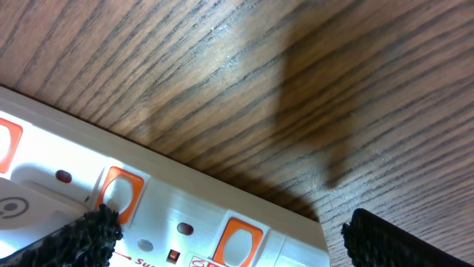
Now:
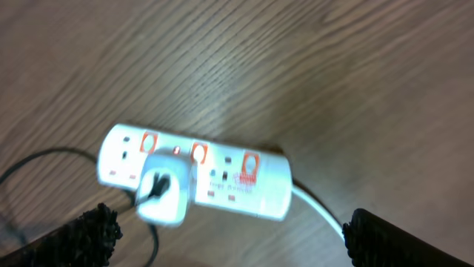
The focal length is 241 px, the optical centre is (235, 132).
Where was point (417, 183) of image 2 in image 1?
out of view
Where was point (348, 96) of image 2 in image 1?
out of view
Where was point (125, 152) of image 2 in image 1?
out of view
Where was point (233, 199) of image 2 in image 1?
out of view
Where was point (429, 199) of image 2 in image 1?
out of view
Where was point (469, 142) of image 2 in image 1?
out of view
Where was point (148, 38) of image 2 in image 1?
out of view
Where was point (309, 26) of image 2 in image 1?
out of view
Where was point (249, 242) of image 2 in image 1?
out of view
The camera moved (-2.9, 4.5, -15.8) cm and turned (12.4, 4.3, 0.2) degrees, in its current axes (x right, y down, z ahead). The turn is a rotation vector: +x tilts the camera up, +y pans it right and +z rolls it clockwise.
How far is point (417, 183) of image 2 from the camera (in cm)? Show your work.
Same point in image 1: out of view, so can't triangulate
Depth by eye ≈ 26.5 cm
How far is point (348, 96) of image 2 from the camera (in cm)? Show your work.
Same point in image 1: out of view, so can't triangulate
Depth by eye ≈ 25.4 cm
